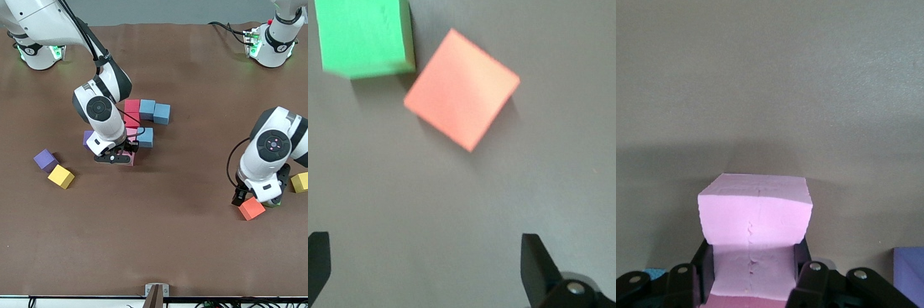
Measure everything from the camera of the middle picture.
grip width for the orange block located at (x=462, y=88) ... 2.4in
